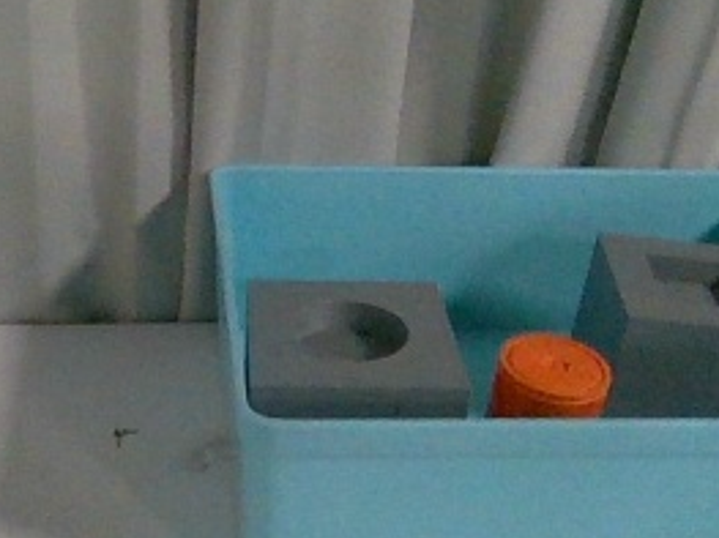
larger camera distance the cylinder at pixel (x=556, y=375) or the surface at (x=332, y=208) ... surface at (x=332, y=208)
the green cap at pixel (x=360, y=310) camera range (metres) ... no green cap visible
